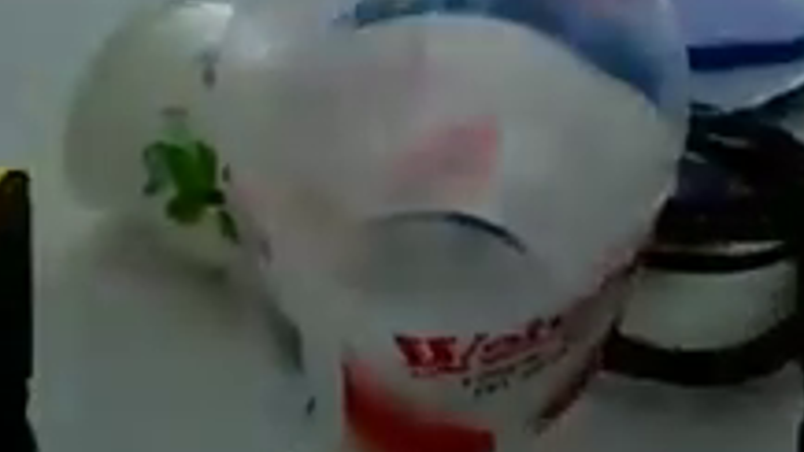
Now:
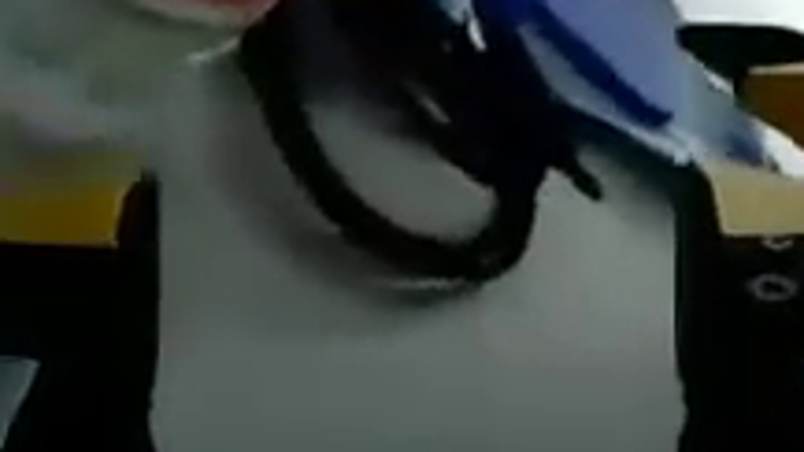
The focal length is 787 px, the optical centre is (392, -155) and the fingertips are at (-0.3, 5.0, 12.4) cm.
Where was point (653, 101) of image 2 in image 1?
[798, 35]
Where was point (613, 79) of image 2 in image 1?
[764, 51]
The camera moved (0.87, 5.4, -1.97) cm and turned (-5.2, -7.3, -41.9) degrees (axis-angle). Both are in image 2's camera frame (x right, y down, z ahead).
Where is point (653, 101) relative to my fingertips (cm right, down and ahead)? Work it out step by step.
Same point in image 1: (798, 35)
Lens distortion: too large to triangulate
Depth ≈ 30.0 cm
Right of the camera ≈ 10.8 cm
Down from the camera ≈ 10.6 cm
From the fingertips = (right, down, depth) - fingertips = (10.8, 10.6, 30.0) - (-0.3, 5.0, 12.4) = (11.1, 5.6, 17.6) cm
Between the fingers? no
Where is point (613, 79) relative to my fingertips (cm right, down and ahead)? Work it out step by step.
Same point in image 1: (764, 51)
Lens distortion: too large to triangulate
Depth ≈ 29.6 cm
Right of the camera ≈ 8.8 cm
Down from the camera ≈ 9.3 cm
From the fingertips = (right, down, depth) - fingertips = (8.8, 9.3, 29.6) - (-0.3, 5.0, 12.4) = (9.1, 4.3, 17.2) cm
Between the fingers? no
